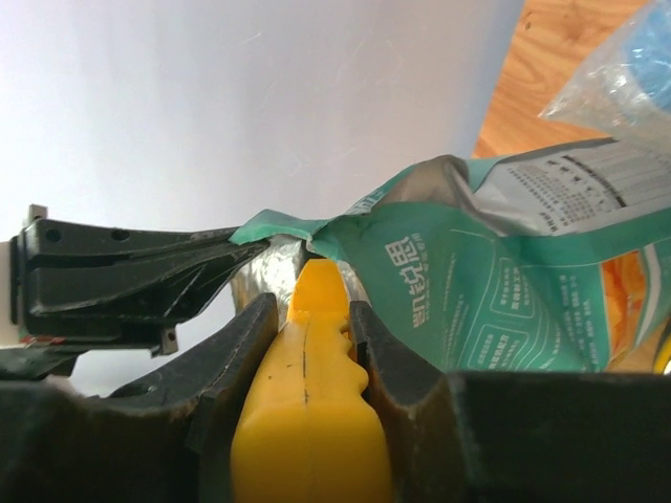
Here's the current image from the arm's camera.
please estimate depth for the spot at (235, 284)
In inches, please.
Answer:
11.5 inches.
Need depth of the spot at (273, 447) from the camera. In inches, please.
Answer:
2.6 inches.
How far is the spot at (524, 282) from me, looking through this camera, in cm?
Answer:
24.0 centimeters.
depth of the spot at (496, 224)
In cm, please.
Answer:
26.3 centimeters.
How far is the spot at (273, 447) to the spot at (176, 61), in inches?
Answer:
22.4 inches.
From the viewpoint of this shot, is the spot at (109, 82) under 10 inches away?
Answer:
No.
